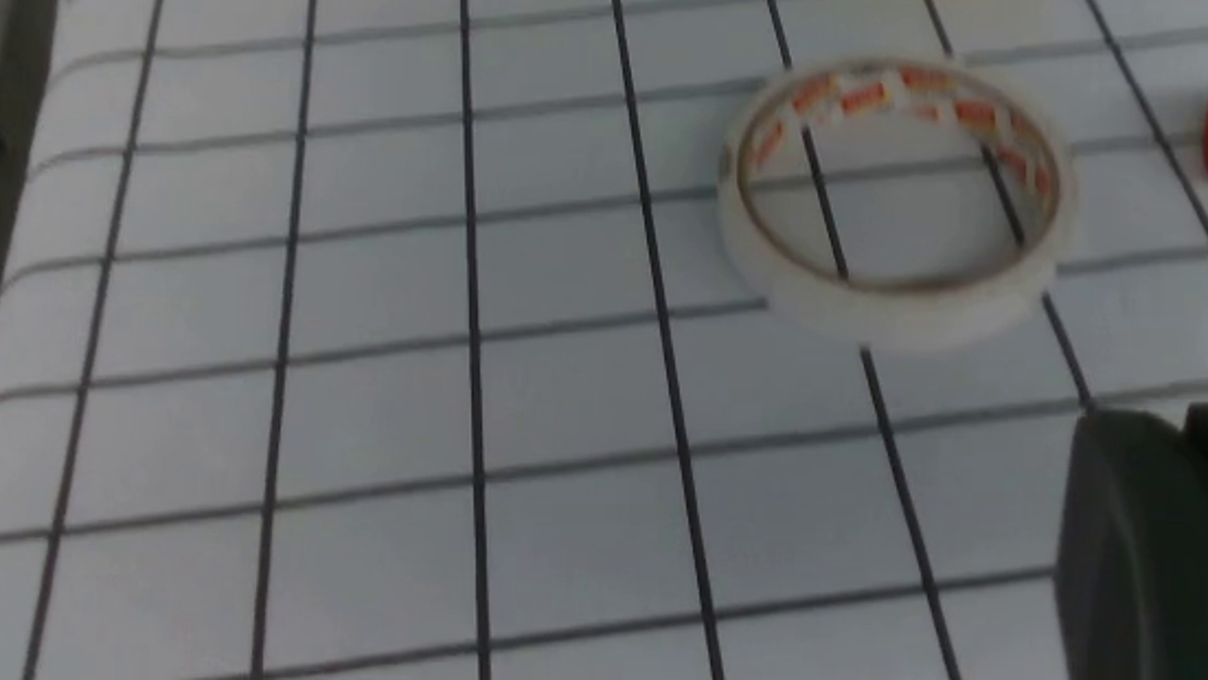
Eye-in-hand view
To keep the tape roll in view, which half of the photo should you cover, the right or left?
1) left
2) right
Answer: 1
To bring the tape roll to the middle of the view, should the viewport pan left or right?
1) left
2) right
Answer: 2
